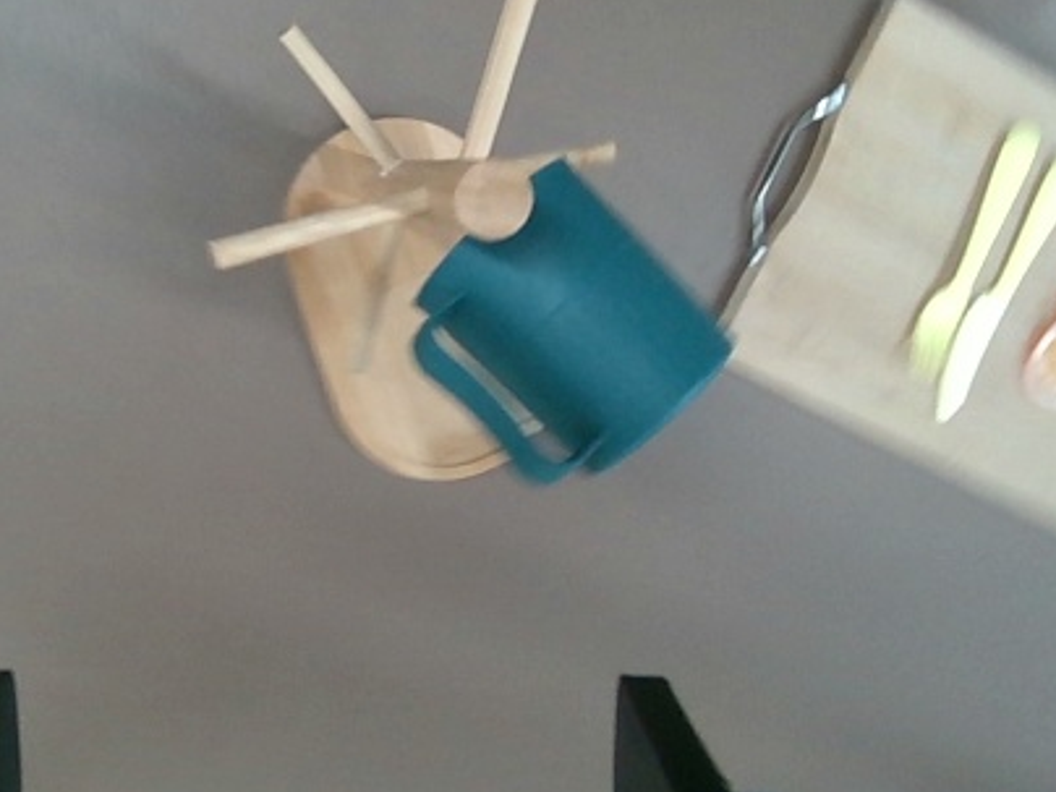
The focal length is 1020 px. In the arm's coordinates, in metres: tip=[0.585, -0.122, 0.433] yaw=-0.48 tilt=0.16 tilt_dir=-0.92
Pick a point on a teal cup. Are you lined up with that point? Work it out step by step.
Teal cup: pixel (565, 338)
Where the gripper would land: (255, 344)
Gap right in the picture ≈ 0.096 m
Gap up in the picture ≈ 0.038 m
Picture right, in the arm's axes = (cos(yaw), sin(yaw)) = (cos(-0.48), sin(-0.48)) = (0.887, -0.462)
Picture up, in the arm's axes = (-sin(yaw), cos(yaw)) = (0.462, 0.887)
Move = gap right · picture right + gap up · picture up = 0.096 · (0.887, -0.462) + 0.038 · (0.462, 0.887) = (0.103, -0.011) m
Target = tip + move = (0.585, -0.122) + (0.103, -0.011) = (0.688, -0.133) m
Length of the move = √(0.103² + (-0.011)²) = 0.104 m
Lined up (within 0.02 m)? 0.104 ≥ 0.02, so no
